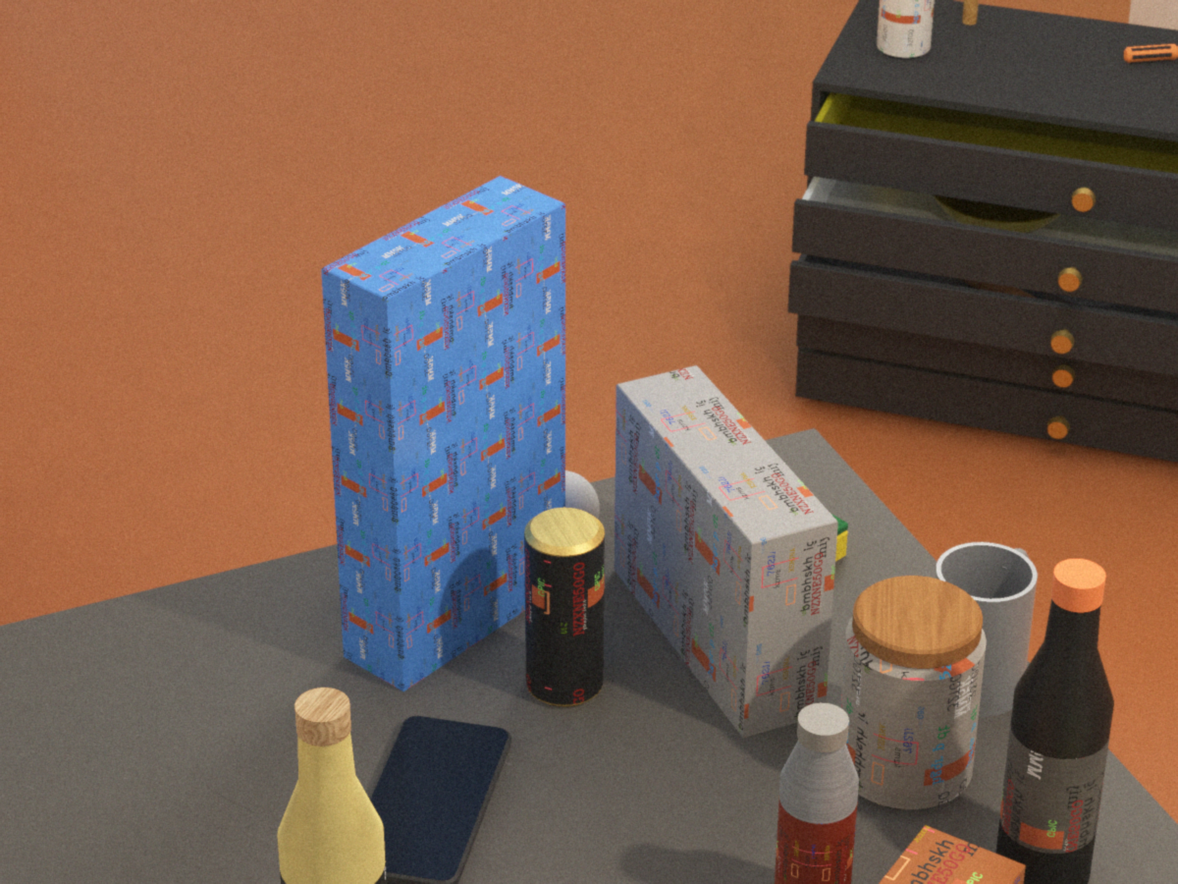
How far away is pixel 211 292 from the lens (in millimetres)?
3721

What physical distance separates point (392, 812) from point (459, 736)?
0.087 meters

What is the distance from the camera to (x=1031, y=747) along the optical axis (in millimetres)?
1645

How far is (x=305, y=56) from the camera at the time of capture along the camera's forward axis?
14.231 feet

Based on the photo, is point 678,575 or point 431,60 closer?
point 678,575

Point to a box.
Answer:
(723, 548)

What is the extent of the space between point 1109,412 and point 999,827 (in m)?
1.714

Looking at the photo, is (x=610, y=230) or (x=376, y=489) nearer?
(x=376, y=489)

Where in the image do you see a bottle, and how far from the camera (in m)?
[818,801], 1.619 m

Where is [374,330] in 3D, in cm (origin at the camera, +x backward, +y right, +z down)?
(-172.2, -13.5, -7.0)

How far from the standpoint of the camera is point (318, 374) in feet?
11.634

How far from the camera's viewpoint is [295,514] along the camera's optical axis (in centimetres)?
328.3

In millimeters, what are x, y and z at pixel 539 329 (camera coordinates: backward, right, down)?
(-1836, -33, -76)

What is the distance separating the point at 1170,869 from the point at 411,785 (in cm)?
48.8

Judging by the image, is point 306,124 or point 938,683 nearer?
point 938,683

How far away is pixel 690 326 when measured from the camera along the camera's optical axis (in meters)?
3.651

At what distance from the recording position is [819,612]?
1801 mm

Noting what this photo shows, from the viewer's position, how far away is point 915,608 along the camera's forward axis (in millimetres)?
1736

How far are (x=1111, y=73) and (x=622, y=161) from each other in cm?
91.6
